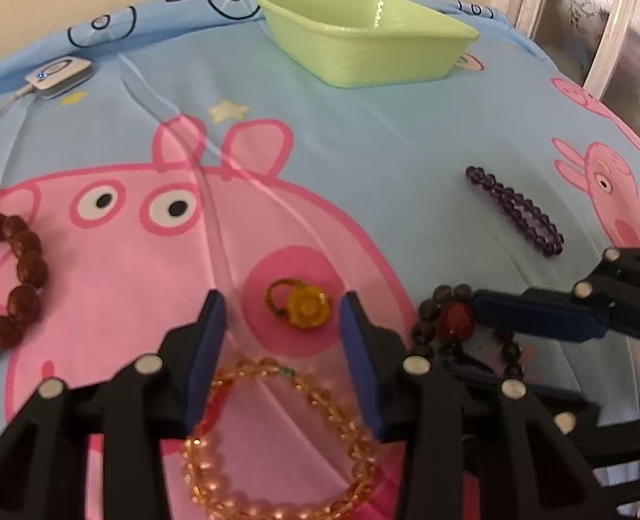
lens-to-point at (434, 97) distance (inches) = 10
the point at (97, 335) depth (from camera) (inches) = 4
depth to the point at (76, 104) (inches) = 8
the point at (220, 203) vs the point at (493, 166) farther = point at (493, 166)
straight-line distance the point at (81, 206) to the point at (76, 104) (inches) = 5
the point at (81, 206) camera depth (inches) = 6
